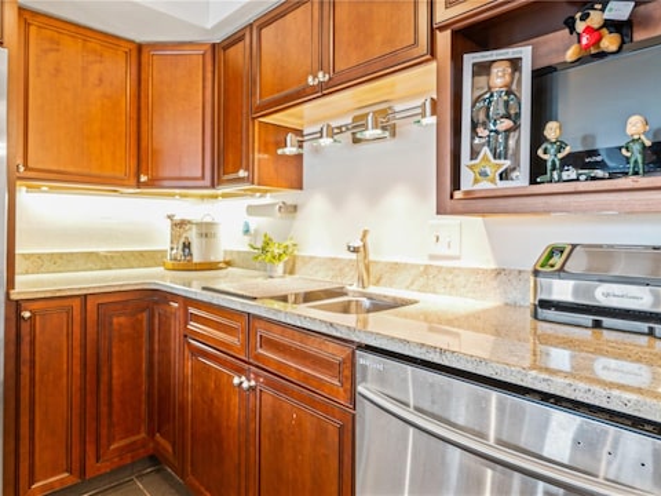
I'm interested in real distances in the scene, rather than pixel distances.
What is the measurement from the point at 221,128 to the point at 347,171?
742 mm

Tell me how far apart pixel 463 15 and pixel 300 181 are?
1.15 metres

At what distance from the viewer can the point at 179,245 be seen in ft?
8.17

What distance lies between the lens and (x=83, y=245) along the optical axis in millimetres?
2373

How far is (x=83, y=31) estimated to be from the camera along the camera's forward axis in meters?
2.00

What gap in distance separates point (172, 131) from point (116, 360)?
1.19 meters

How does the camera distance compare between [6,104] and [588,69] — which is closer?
[588,69]

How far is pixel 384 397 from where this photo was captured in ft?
3.38

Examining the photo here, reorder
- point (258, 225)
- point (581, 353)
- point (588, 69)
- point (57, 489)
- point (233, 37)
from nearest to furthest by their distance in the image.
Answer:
point (581, 353)
point (588, 69)
point (57, 489)
point (233, 37)
point (258, 225)

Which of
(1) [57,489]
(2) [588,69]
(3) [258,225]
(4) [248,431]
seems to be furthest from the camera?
(3) [258,225]

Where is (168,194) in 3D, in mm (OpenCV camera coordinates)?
(-1009, -330, 2597)

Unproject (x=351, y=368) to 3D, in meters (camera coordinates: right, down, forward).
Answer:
(0.05, 0.32, 1.12)

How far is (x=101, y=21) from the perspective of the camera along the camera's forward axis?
78.3 inches

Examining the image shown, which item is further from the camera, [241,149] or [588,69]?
[241,149]

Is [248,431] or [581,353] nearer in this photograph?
[581,353]

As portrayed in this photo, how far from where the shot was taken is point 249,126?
202cm

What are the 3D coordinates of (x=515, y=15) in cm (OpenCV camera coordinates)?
(52, -66, 124)

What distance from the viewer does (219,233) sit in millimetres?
2542

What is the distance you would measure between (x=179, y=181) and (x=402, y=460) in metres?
1.80

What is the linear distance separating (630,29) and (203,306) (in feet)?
5.34

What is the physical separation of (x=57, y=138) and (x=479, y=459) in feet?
7.00

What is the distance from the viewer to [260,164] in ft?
6.68

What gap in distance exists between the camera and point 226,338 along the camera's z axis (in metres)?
1.56
